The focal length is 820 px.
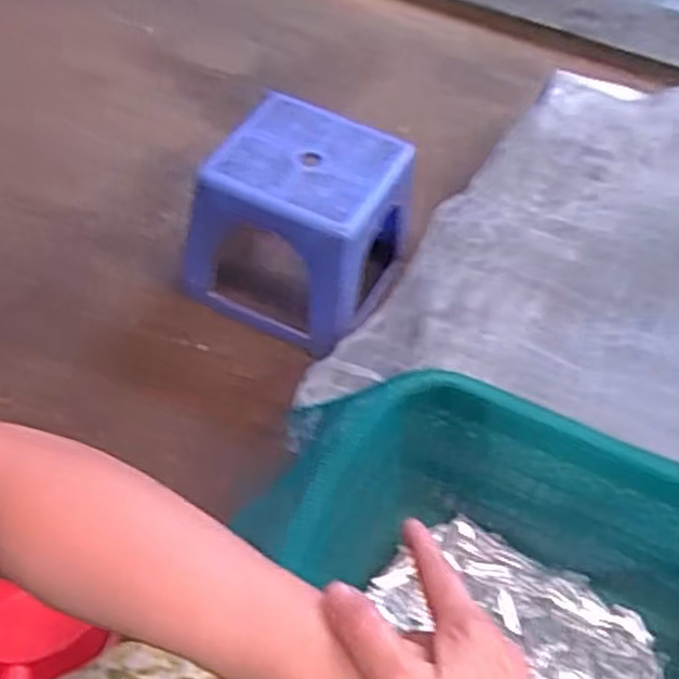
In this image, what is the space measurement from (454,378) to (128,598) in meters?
0.451

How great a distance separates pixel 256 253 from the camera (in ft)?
3.883

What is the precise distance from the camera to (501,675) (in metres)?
0.294

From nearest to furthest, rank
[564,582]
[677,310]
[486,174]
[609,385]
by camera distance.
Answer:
[564,582], [609,385], [677,310], [486,174]

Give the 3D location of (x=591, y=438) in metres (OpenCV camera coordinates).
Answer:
(0.223, 0.088, 0.724)

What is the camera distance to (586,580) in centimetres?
79.0

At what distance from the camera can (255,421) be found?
41.68 inches

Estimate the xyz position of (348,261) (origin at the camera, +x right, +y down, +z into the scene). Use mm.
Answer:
(11, -94, 1024)

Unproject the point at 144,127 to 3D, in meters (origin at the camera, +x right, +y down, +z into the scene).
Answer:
(-0.326, -0.350, 1.412)

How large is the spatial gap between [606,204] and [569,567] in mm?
543

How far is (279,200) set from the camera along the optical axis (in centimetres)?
101.6

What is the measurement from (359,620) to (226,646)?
5.5cm

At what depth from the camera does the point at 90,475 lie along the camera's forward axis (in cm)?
35.9

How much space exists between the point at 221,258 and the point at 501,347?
17.08 inches

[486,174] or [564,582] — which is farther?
[486,174]

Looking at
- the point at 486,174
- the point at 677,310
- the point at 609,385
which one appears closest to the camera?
the point at 609,385

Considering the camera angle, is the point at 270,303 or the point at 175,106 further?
the point at 175,106

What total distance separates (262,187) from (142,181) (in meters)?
0.377

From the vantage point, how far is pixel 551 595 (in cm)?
75.7

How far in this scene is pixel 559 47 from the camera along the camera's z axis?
1.704m

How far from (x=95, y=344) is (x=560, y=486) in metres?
0.650

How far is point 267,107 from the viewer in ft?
3.845

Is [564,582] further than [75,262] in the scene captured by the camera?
No
